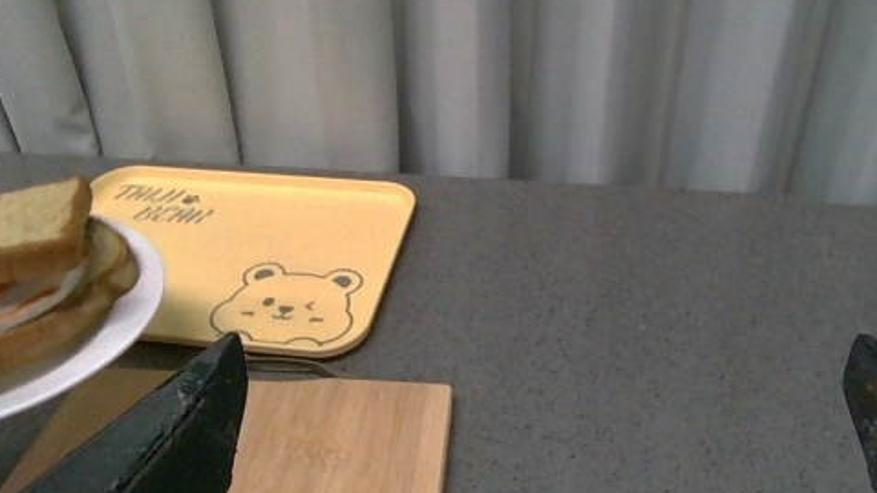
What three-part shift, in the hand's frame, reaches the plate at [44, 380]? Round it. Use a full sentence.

Relative to the jaws and in their own frame, the plate at [44, 380] is 22 cm to the left, 19 cm down and 18 cm forward.

